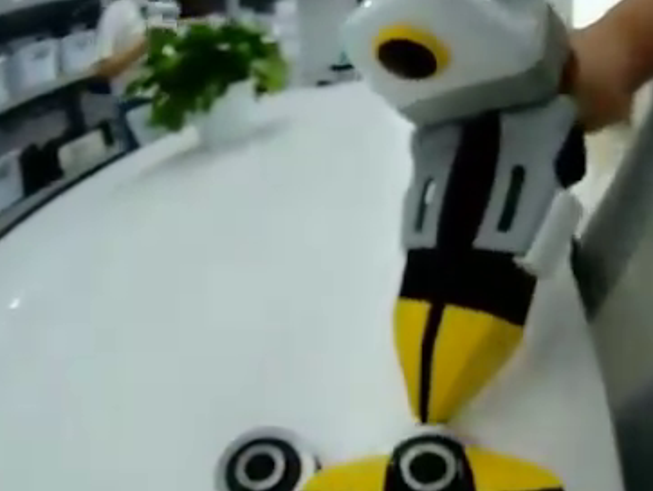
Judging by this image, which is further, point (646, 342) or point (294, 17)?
point (294, 17)

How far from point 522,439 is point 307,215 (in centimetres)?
28.3

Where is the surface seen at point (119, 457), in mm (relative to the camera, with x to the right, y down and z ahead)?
(-117, 104, 160)

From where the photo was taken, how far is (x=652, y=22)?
0.135m

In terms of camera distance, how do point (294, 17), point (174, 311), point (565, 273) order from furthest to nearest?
point (294, 17)
point (174, 311)
point (565, 273)

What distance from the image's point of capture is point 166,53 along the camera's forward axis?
71.6cm

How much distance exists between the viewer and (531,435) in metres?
0.127

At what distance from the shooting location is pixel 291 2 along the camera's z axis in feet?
12.804

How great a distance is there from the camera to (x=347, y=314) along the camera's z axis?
22.6 cm

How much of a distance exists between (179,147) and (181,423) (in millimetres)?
938

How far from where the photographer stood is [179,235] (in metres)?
0.398

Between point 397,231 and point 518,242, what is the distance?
193 millimetres

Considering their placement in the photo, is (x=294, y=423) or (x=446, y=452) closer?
(x=446, y=452)

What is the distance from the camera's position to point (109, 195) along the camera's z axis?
2.277ft

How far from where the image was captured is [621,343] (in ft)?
0.539

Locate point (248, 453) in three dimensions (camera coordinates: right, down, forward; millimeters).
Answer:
(-34, 77, 130)

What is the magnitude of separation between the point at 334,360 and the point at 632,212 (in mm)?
202

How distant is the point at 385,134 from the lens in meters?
0.617

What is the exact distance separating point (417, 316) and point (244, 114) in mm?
744

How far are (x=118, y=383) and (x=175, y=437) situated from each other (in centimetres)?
7.3

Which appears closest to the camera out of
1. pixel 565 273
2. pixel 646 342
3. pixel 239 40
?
pixel 646 342

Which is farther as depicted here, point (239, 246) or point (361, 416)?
point (239, 246)

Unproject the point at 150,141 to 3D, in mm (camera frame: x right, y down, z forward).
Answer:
(-649, -373, 1255)
